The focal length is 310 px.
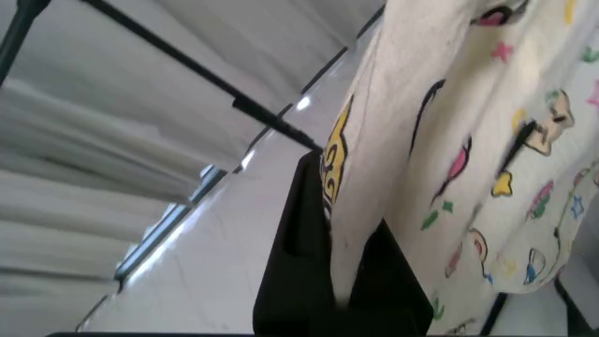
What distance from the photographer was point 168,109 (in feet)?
4.71

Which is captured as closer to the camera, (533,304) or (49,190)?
(533,304)

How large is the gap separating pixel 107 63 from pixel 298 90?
0.89 meters

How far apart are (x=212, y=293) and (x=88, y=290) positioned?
1225mm

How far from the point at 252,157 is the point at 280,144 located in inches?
8.65

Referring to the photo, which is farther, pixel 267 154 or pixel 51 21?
pixel 267 154

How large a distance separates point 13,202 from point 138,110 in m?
0.88

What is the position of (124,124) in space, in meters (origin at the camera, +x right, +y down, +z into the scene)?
(-0.774, -0.210, 1.350)

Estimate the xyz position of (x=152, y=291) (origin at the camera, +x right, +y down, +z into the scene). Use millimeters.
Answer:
(-965, 802, 2011)

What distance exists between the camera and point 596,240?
0.75m

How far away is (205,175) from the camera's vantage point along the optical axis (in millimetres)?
1881

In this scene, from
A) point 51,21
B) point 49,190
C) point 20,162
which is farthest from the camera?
point 49,190

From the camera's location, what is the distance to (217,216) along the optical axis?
6.003 feet

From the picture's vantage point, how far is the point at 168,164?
1685 millimetres

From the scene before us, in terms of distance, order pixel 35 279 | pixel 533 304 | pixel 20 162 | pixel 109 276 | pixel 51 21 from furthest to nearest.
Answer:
1. pixel 109 276
2. pixel 35 279
3. pixel 20 162
4. pixel 51 21
5. pixel 533 304

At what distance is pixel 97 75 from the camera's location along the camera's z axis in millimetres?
1209

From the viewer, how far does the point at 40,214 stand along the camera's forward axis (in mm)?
1663

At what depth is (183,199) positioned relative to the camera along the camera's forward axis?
1.90m

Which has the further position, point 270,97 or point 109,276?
point 109,276

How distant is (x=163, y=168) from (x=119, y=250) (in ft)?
2.87

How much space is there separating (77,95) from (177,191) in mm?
784

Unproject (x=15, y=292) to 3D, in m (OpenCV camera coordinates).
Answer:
(-1.804, 0.777, 1.935)

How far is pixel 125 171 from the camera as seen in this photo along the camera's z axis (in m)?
1.59
